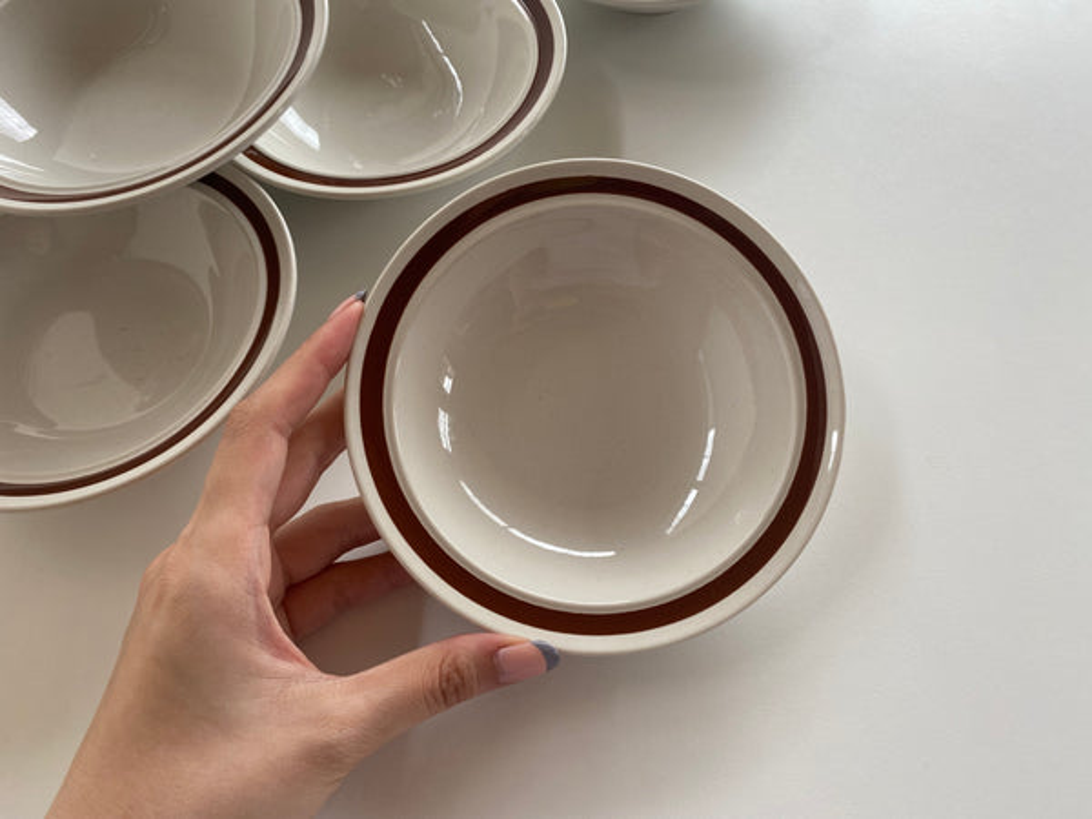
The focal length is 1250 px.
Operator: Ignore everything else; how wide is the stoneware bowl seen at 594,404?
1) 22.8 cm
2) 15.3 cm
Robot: 2) 15.3 cm
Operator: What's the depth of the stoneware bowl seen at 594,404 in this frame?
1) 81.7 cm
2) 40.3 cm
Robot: 2) 40.3 cm
